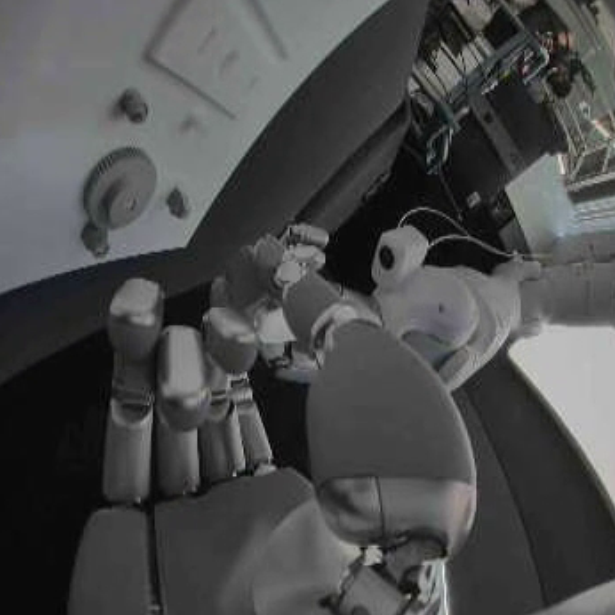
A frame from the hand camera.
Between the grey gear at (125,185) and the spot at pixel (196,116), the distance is 7.4 centimeters.
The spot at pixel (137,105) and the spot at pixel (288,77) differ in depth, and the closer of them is the spot at pixel (137,105).
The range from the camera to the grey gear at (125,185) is 13.1 centimeters.
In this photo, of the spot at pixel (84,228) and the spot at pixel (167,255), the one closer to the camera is the spot at pixel (84,228).
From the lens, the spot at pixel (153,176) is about 15.6 centimeters away.
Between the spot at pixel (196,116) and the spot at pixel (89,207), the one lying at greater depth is the spot at pixel (196,116).
